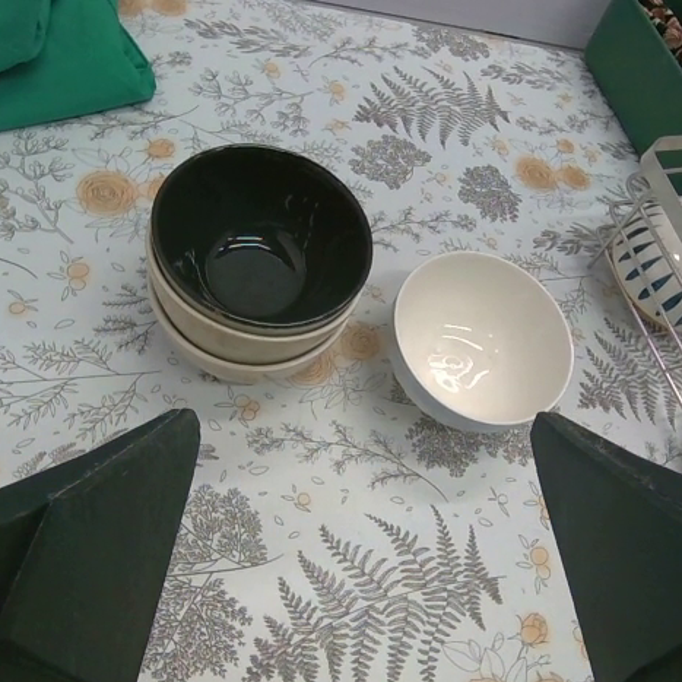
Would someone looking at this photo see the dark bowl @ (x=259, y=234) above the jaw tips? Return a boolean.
True.
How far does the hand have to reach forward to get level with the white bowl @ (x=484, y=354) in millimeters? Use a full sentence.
Looking down the gripper's axis, the fingertips are behind the white bowl @ (x=484, y=354) by 168 mm.
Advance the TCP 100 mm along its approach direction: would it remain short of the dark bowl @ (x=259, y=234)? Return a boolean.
True
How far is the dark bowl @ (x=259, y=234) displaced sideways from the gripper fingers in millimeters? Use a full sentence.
The side-to-side move that centers the gripper on the dark bowl @ (x=259, y=234) is 64 mm left.
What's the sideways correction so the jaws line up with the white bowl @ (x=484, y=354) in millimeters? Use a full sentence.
The horizontal offset in the image from the tool tip to the white bowl @ (x=484, y=354) is 78 mm right.
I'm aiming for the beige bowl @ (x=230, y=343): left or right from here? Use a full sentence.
The beige bowl @ (x=230, y=343) lies to the gripper's left.
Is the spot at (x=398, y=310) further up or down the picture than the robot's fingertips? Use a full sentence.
In the picture, the spot at (x=398, y=310) appears further up.
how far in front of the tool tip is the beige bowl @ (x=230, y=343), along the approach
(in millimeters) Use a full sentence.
Looking down the gripper's axis, the fingertips are behind the beige bowl @ (x=230, y=343) by 103 mm.
